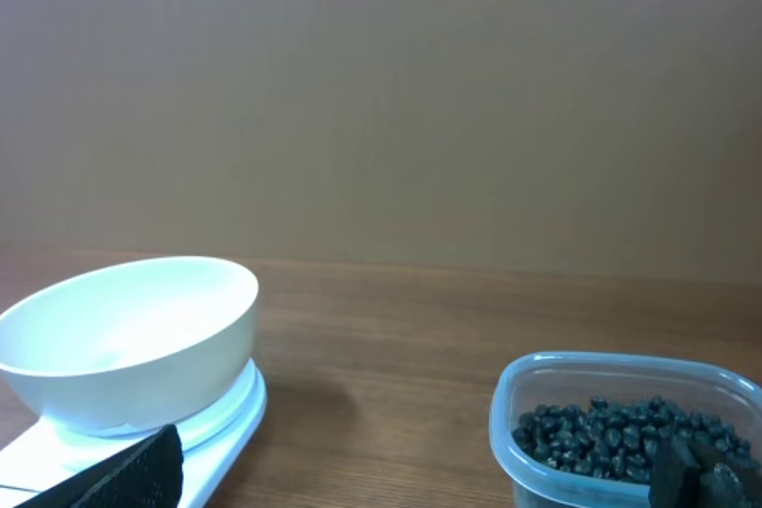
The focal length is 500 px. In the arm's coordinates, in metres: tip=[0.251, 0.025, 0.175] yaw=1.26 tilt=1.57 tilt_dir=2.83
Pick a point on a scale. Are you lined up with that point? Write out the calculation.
Scale: pixel (51, 453)
Going straight down, the gripper lands: below the image
Gap right in the image ≈ -0.248 m
Gap up in the image ≈ 0.173 m
Image right, in the arm's axes = (cos(yaw), sin(yaw)) = (cos(1.26), sin(1.26)) = (0.306, 0.952)
Image up, in the arm's axes = (-sin(yaw), cos(yaw)) = (-0.952, 0.306)
Move = gap right · image right + gap up · image up = -0.248 · (0.306, 0.952) + 0.173 · (-0.952, 0.306) = (-0.241, -0.183) m
Target = tip + move = (0.251, 0.025) + (-0.241, -0.183) = (0.010, -0.158) m
Distance to move = √((-0.241)² + (-0.183)²) = 0.303 m
Lined up (within 0.02 m)? 0.303 ≥ 0.02, so no
